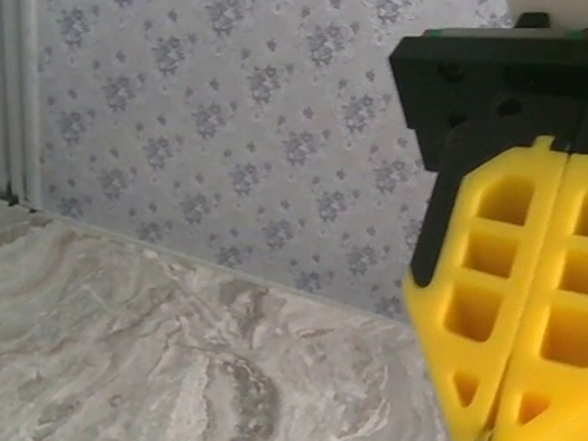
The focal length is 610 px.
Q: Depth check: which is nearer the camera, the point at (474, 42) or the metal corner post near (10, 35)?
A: point at (474, 42)
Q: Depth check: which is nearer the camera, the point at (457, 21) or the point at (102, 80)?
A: point at (457, 21)
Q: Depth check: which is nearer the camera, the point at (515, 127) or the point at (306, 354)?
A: point at (515, 127)
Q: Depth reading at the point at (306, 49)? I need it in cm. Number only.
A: 69.4
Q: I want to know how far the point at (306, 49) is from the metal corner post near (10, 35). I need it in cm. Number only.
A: 34.7
